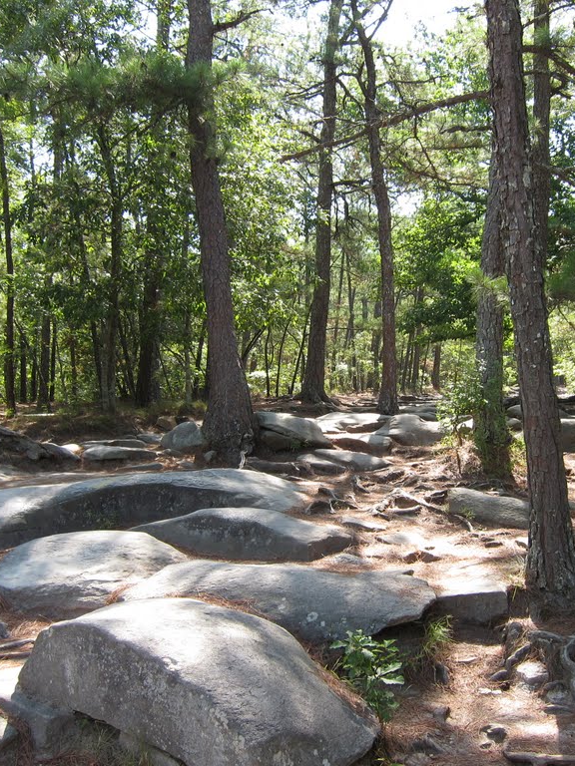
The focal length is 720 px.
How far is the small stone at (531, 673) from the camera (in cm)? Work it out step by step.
Edges: (515, 675), (548, 675)
Physical span ~ 21.4 cm
Span in pixels = 548 - 515 = 33 px
Depth = focal length * physical span / span in pixels = 720 * 21.4 / 33 = 466.9 cm
